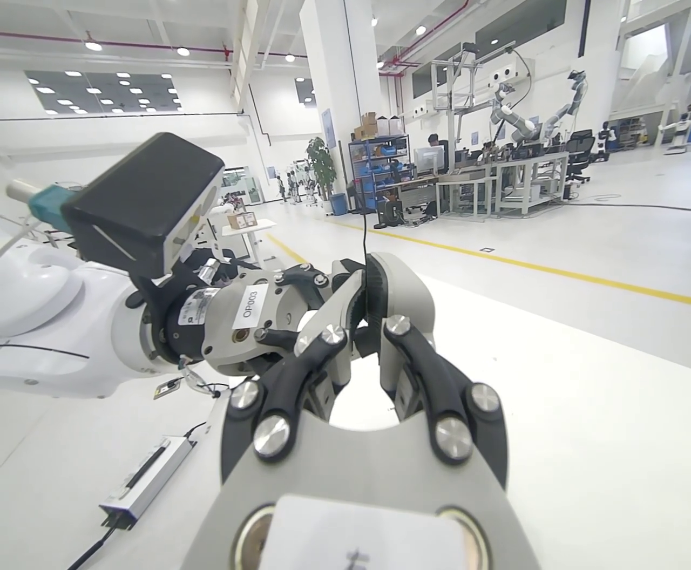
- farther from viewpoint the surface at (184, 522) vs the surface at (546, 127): the surface at (546, 127)
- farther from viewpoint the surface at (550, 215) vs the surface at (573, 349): the surface at (550, 215)
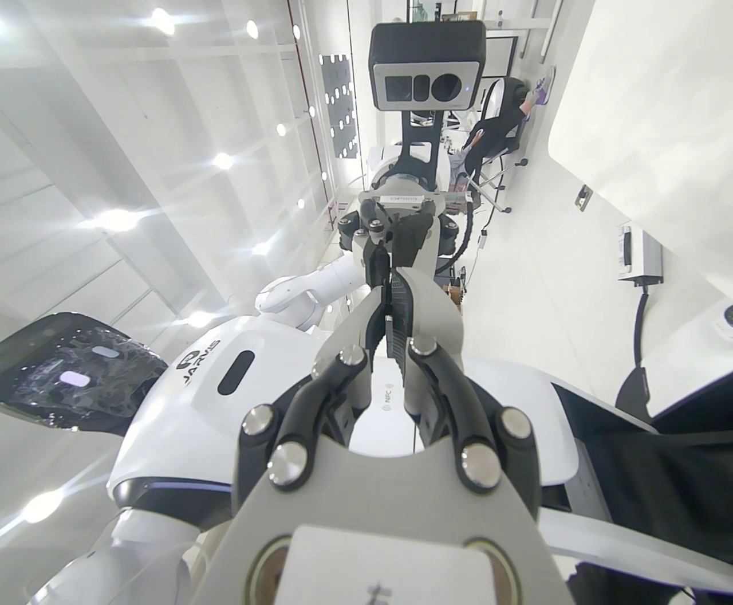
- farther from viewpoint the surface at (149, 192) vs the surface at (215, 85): the surface at (215, 85)
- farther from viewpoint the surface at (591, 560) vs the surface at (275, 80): the surface at (275, 80)
